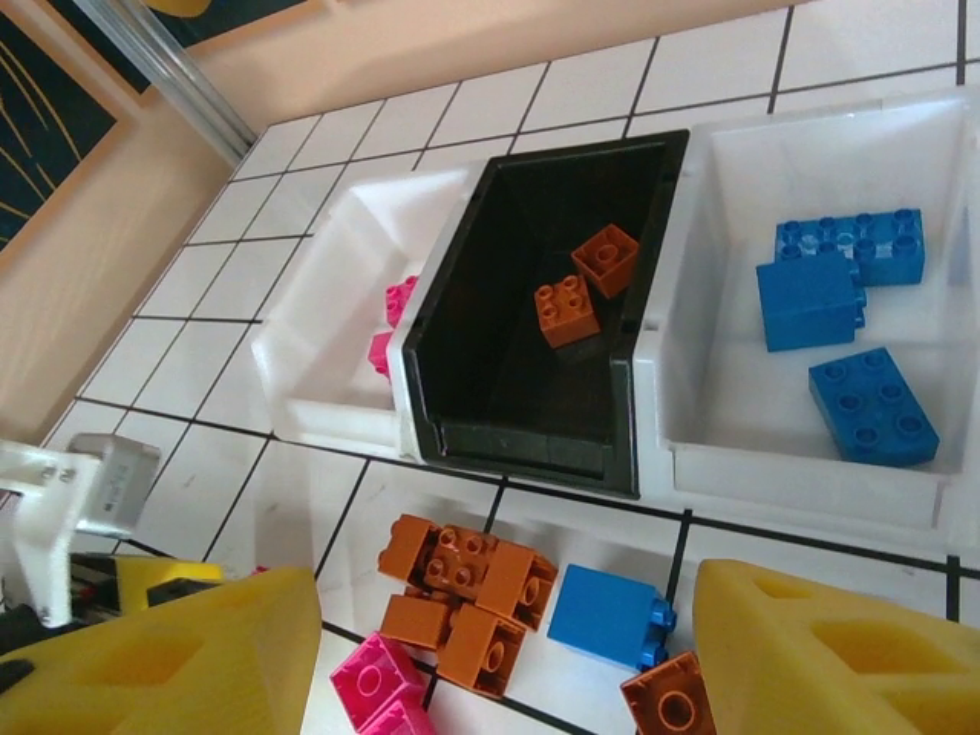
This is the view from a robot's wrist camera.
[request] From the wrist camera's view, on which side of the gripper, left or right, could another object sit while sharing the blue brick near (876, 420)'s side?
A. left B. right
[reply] B.
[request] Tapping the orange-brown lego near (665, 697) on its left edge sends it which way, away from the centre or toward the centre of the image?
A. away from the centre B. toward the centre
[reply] A.
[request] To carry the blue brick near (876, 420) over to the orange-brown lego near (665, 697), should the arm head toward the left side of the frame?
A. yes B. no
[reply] A.
